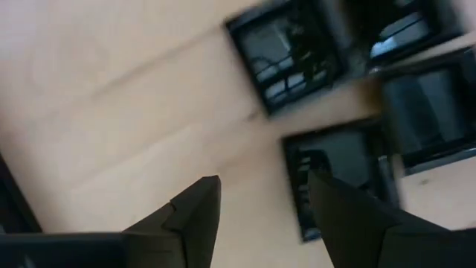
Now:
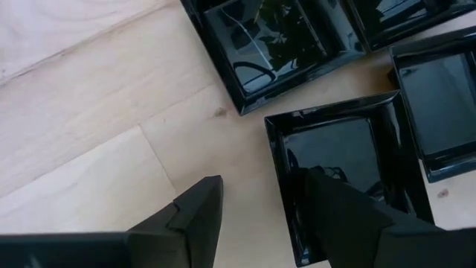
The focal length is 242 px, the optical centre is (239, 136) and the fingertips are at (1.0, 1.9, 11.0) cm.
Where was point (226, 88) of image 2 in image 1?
[259, 96]
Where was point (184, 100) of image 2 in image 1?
[225, 106]
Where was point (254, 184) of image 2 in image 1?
[267, 178]
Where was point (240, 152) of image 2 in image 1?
[265, 148]
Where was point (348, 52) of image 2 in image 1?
[349, 75]
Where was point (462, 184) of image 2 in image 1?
[440, 175]
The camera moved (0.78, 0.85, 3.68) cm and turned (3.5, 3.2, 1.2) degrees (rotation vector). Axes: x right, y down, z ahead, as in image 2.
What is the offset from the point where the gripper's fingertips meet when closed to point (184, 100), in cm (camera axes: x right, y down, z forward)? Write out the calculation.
In image 1: (225, 106)
Lens distortion: small
Without the rotation = (225, 106) rotated by (-3.5, -3.2, -1.2) degrees = (211, 121)
Shift in x = 211 − 184 = 27 px
Pixels from centre = 211 − 239 = -28 px
Depth = (focal length × move right − pixels from centre × move ahead) / shift = (242 × 0.78 − (-28) × 3.68) / 27 = (188.76 − (-103.04)) / 27 = 291.8 / 27 = 10.8 cm
Right of the camera = (x − centre x) × depth / focal length = (184 − 239) × 10.8 / 242 = -2.5 cm
Down from the camera = (y − centre y) × depth / focal length = (100 − 136) × 10.8 / 242 = -1.6 cm
Offset = (right, down, depth) − fingertips = (-2.5, -1.6, 10.8) − (1.0, 1.9, 11.0) = (-3.5, -3.5, -0.2) cm
Between the fingers? no
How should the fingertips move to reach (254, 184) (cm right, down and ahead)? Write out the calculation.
In image 1: (267, 178)
Lens distortion: small
Without the rotation = (267, 178) rotated by (-3.5, -3.2, -1.2) degrees = (255, 193)
Shift in y = 193 − 184 = 9 px, too small to triangulate
Estimated depth ≈ 11.3 cm
Right of the camera = (x − centre x) × depth / focal length = (254 − 239) × 11.3 / 242 = 0.7 cm
Down from the camera = (y − centre y) × depth / focal length = (184 − 136) × 11.3 / 242 = 2.2 cm
Offset = (right, down, depth) − fingertips = (0.7, 2.2, 11.3) − (1.0, 1.9, 11.0) = (-0.3, 0.3, 0.3) cm
Between the fingers? yes
